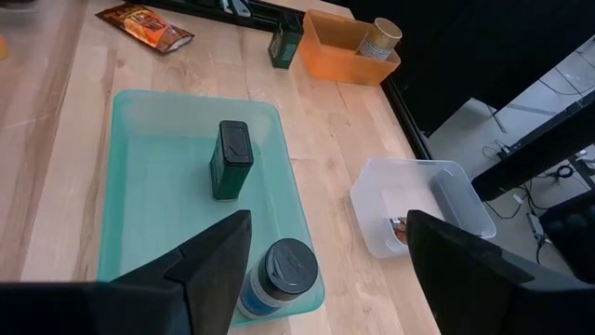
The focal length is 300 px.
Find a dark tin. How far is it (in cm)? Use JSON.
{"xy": [231, 158], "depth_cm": 30.4}
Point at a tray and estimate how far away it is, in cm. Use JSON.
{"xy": [149, 200], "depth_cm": 33.3}
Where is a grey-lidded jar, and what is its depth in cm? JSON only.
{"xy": [279, 276], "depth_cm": 22.4}
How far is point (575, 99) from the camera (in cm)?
349.5
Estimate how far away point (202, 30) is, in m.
0.530
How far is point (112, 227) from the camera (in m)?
0.298
